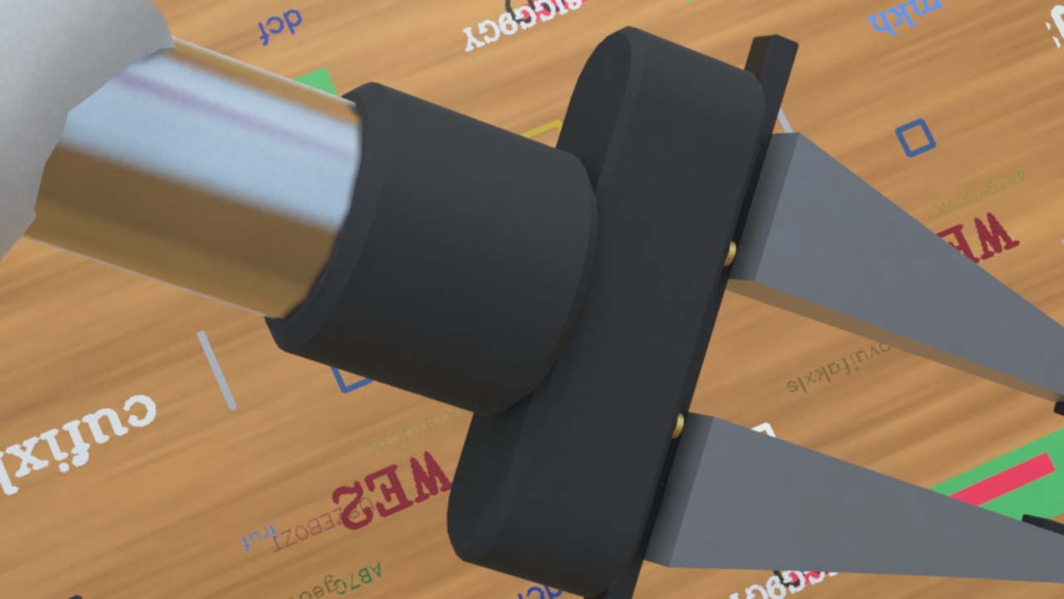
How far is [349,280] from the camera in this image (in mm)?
469

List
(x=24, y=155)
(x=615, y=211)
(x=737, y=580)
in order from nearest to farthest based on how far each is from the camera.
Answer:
(x=24, y=155) → (x=615, y=211) → (x=737, y=580)

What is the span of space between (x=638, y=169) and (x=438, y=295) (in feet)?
0.161

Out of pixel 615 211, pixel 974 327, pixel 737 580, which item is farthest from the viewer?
pixel 737 580

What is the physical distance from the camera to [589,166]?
1.647 feet

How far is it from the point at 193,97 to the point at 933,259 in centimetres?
15.2

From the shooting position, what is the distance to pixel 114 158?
45.5cm

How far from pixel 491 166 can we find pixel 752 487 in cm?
8.2

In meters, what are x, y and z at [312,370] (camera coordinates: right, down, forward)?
(-0.067, 0.022, 0.820)

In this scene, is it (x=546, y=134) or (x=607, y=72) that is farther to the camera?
(x=546, y=134)

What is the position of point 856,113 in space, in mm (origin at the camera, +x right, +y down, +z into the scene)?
(104, -60, 864)

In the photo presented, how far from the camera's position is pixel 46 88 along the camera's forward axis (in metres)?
0.446

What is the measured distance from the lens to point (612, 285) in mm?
496

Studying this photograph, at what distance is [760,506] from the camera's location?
0.510m

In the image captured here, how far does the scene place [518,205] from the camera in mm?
479

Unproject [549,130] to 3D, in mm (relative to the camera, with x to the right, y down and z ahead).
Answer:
(5, -53, 850)

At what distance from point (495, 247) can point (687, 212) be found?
4.4 cm

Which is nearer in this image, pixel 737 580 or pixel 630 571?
pixel 630 571

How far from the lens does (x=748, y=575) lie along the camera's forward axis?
81.9cm

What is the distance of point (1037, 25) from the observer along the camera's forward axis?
879 mm

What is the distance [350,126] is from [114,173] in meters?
0.045

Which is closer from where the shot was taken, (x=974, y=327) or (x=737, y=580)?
(x=974, y=327)

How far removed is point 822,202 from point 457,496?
3.50 inches
